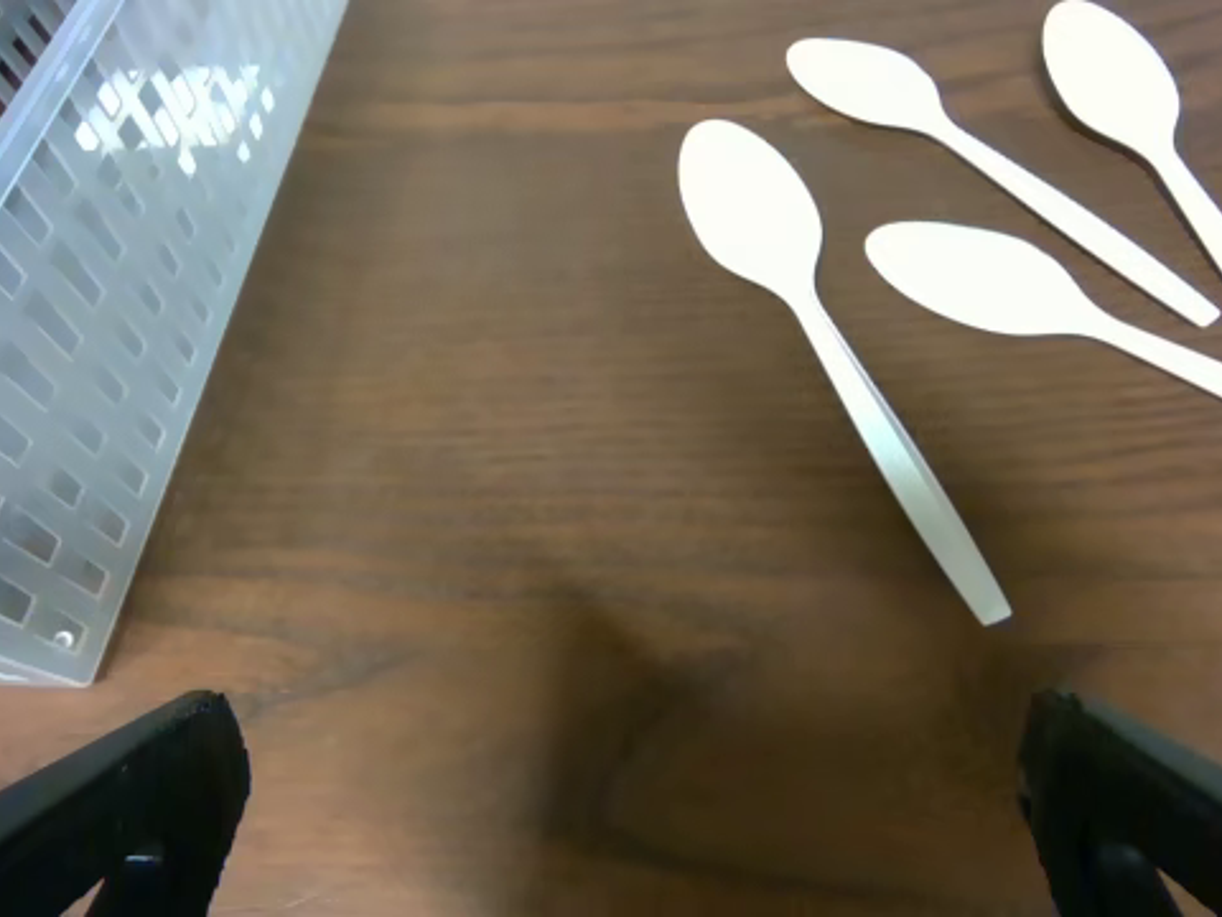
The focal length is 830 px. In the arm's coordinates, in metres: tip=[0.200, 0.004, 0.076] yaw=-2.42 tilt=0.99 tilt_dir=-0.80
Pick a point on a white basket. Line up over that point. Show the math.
White basket: pixel (54, 136)
Where the gripper would land: (645, 851)
Offset right in the image ≈ -0.123 m
Offset up in the image ≈ 0.130 m
Image right, in the arm's axes = (cos(yaw), sin(yaw)) = (cos(-2.42), sin(-2.42)) = (-0.751, -0.661)
Image up, in the arm's axes = (-sin(yaw), cos(yaw)) = (0.661, -0.751)
Move = offset right * image right + offset up * image up = -0.123 * (-0.751, -0.661) + 0.130 * (0.661, -0.751) = (0.178, -0.016) m
New position = tip + move = (0.200, 0.004) + (0.178, -0.016) = (0.378, -0.012) m
Distance to move = sqrt(0.178^2 + (-0.016)^2) = 0.179 m
Lined up before moving (within 0.02 m)? 0.179 >= 0.02, so no
